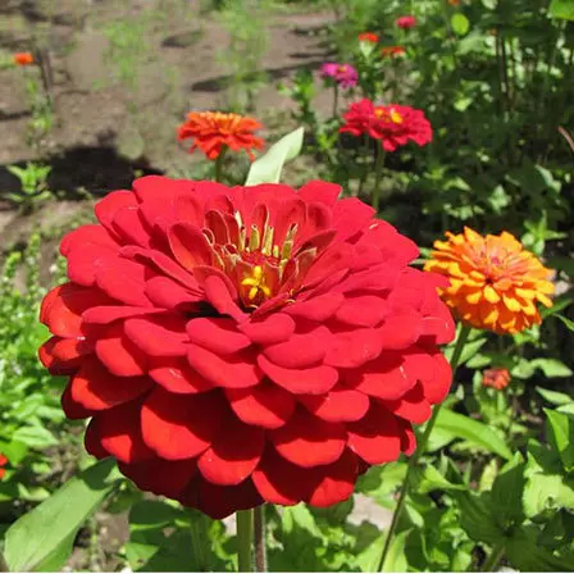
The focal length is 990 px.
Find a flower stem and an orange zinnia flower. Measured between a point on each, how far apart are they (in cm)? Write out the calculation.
Flower stem: at (420, 449), depth ≈ 50.9 cm
Orange zinnia flower: at (492, 281), depth ≈ 49.0 cm
Gap across the image ≈ 9.3 cm
Depth gap = 50.9 - 49.0 = 1.9 cm
Straight-line distance = √(gap across the image² + depth gap²) = √(9.3² + 1.9²) = 9.5 cm
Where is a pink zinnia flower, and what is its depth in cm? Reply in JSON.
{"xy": [387, 123], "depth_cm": 75.1}
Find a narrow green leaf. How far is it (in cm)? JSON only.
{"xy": [473, 432], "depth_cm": 52.3}
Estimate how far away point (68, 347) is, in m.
0.35
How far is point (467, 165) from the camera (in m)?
0.99
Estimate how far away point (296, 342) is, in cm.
33.8
